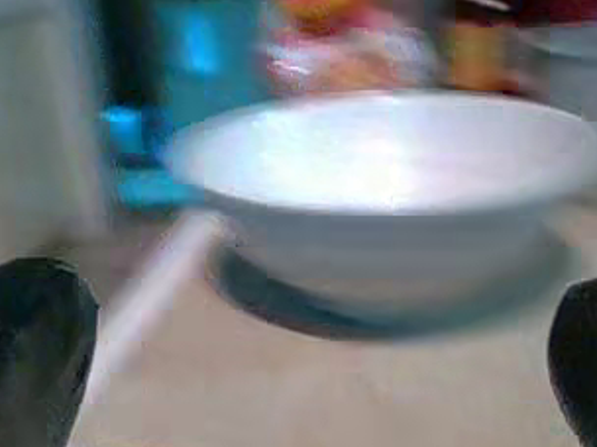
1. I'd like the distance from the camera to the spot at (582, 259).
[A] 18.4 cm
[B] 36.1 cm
B
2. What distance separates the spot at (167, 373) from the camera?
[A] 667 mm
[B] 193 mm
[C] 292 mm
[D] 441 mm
C
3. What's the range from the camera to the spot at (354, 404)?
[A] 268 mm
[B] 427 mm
A
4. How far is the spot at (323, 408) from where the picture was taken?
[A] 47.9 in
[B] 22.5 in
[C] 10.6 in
C
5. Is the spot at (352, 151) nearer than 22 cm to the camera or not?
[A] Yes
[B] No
B
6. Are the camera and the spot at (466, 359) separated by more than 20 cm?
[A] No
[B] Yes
B
